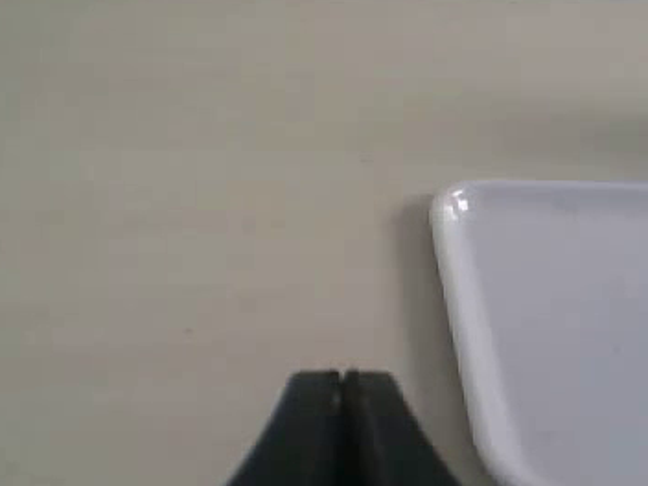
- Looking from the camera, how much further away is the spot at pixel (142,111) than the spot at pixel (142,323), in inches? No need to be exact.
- 5in.
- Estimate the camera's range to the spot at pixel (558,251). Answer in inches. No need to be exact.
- 18in.
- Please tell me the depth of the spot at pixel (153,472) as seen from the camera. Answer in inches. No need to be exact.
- 13in.
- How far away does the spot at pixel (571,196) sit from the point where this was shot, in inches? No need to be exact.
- 19in.
